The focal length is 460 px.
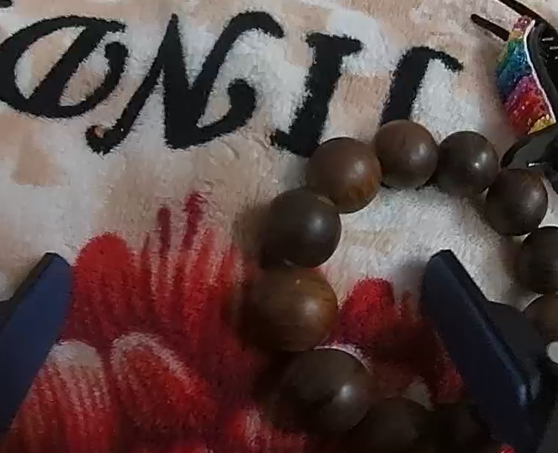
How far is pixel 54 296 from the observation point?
0.10 m

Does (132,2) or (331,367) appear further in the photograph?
(132,2)

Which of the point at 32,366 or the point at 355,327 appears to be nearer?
the point at 32,366

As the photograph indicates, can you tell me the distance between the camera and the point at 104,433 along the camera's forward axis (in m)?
0.09

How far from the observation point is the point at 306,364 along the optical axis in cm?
9.3

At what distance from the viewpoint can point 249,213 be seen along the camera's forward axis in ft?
0.38

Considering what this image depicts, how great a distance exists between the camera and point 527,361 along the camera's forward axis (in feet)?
0.24

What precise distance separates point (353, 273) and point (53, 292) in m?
0.07

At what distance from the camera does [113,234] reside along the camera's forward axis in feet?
0.36

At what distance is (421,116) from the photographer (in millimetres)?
138

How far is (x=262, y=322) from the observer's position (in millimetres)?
98

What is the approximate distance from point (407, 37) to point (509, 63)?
3.9 cm

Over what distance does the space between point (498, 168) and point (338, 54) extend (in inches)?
2.51

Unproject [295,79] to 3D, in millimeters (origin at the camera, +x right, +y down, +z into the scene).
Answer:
(5, -45, 136)

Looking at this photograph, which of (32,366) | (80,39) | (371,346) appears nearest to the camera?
(32,366)

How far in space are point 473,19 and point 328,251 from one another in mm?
122

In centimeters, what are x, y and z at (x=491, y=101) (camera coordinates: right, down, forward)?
(7.5, -4.0, 14.4)

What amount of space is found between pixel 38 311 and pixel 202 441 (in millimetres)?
45

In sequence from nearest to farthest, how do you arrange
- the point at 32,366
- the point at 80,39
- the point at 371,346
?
the point at 32,366 < the point at 371,346 < the point at 80,39

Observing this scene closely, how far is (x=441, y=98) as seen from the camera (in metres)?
0.14

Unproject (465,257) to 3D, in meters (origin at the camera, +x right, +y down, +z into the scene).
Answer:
(0.051, 0.010, 0.120)

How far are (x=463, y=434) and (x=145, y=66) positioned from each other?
13.5 centimetres

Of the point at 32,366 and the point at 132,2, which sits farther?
the point at 132,2
